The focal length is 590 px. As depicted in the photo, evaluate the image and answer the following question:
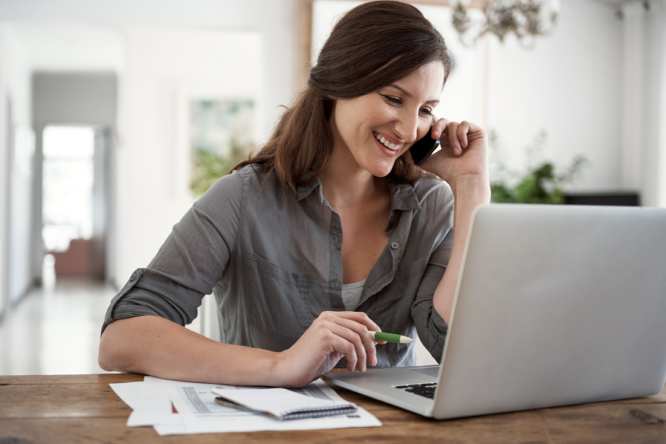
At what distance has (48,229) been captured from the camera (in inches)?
364

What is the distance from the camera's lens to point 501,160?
4867 mm

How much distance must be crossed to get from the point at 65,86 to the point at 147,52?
3.72m

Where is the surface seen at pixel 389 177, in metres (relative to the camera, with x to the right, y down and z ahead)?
(0.14, -0.11, 1.43)

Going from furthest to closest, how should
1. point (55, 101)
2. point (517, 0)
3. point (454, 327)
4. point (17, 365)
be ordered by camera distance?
point (55, 101) → point (17, 365) → point (517, 0) → point (454, 327)

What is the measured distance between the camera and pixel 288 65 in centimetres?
431

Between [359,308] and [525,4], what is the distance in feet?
7.65

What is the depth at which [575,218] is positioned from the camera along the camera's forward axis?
0.69 m

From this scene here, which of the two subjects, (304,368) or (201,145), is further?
(201,145)

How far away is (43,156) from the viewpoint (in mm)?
8789

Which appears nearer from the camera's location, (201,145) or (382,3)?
(382,3)

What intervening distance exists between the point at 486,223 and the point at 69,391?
0.62 meters

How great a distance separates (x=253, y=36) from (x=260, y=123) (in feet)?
4.89

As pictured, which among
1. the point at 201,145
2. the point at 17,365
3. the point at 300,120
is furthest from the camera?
the point at 201,145

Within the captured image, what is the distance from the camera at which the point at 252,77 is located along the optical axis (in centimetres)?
603

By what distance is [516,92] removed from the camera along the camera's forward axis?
5012 mm

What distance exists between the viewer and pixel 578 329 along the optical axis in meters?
0.74

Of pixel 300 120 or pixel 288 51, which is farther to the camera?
pixel 288 51

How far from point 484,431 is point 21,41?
736 centimetres

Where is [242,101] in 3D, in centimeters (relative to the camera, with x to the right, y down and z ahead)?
(-92, -122, 601)

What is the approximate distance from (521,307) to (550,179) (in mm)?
3925

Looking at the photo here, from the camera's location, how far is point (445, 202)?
140 cm

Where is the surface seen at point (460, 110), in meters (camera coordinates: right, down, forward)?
(0.92, -0.80, 4.29)
